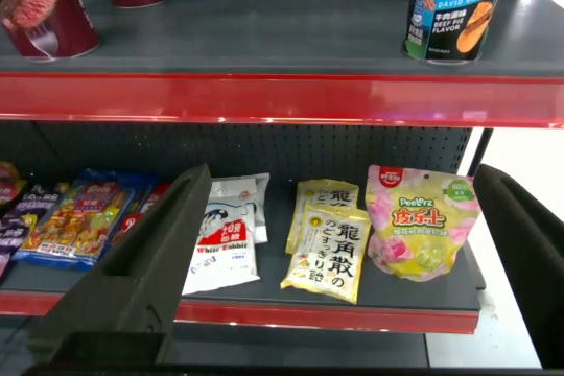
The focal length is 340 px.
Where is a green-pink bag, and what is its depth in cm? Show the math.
Position in the image: (422, 226)
Endpoints: (370, 220), (469, 231)
Size in pixels = √((469 - 370)² + (231 - 220)²) = 100 px
Physical size ≈ 15.3 cm
Depth = focal length · physical size / size in pixels = 340 · 15.3 / 100 = 52.0 cm
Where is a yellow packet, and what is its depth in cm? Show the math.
Position in the image: (331, 251)
Endpoints: (298, 242), (363, 256)
Size in pixels = √((363 - 298)² + (256 - 242)²) = 66 px
Physical size ≈ 12.2 cm
Depth = focal length · physical size / size in pixels = 340 · 12.2 / 66 = 62.8 cm
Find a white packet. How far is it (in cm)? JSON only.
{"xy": [227, 245], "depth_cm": 62.3}
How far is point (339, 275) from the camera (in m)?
0.59
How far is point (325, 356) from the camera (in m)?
0.91
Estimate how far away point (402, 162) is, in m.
0.73
